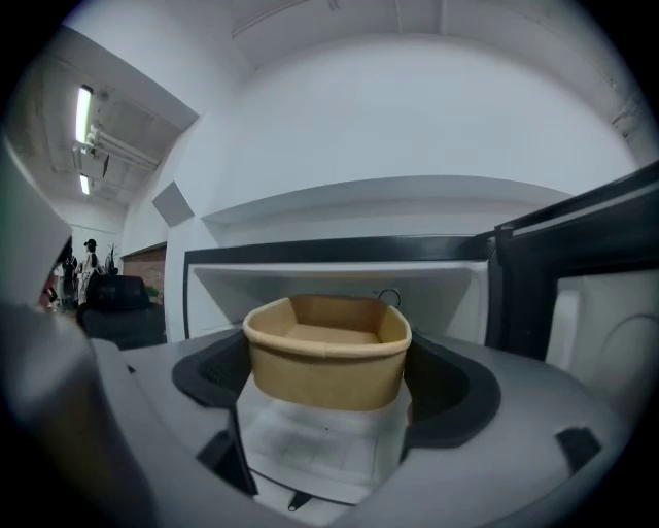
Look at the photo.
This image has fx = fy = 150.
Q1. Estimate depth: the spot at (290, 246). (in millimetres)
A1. Around 162 millimetres.

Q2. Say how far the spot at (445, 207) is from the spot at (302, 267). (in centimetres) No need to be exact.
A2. Around 59 centimetres.

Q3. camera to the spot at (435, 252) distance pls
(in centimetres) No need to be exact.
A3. Around 12 centimetres.

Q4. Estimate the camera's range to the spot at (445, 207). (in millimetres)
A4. Around 480 millimetres.

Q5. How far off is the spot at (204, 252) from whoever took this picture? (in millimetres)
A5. Around 203 millimetres.

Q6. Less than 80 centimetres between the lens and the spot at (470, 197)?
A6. Yes.

